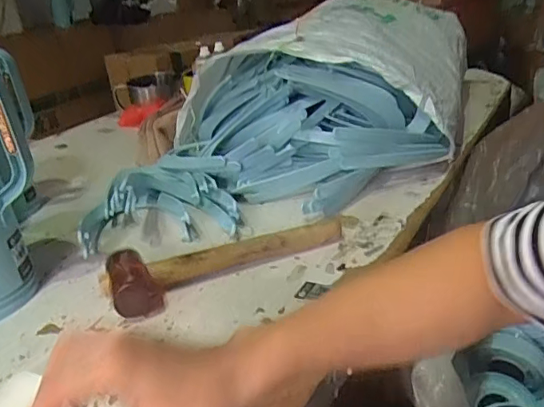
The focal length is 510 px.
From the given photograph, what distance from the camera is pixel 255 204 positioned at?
30.81 inches

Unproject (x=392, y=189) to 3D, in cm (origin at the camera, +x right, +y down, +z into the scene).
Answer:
(18.2, -2.1, 77.6)

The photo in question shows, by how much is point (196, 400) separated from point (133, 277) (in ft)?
0.781

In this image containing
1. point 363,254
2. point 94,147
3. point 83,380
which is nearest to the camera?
point 83,380

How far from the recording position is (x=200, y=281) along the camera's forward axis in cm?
57.6

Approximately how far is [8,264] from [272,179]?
0.372 metres

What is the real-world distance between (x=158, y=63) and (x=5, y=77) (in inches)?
57.11

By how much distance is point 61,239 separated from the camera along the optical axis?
734 mm

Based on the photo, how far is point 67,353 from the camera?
324 mm

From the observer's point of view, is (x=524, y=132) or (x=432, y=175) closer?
(x=432, y=175)

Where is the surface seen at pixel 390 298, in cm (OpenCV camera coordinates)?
(8.5, 6.8, 36.8)

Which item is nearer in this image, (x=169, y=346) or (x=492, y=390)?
(x=169, y=346)

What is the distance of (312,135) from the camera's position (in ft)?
2.558

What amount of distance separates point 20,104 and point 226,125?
1.098 ft

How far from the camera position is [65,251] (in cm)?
71.7

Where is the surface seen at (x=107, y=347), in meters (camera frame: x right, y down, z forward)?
(-0.097, 0.085, 0.301)

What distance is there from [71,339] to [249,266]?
0.910ft

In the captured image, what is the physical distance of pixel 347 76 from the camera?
80.3 centimetres

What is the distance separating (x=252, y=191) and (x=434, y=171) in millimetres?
284

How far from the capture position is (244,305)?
21.11 inches

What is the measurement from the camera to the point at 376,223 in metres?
0.666

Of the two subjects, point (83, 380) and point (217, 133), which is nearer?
point (83, 380)

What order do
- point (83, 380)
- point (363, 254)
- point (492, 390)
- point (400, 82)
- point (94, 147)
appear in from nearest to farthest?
point (83, 380)
point (363, 254)
point (400, 82)
point (492, 390)
point (94, 147)
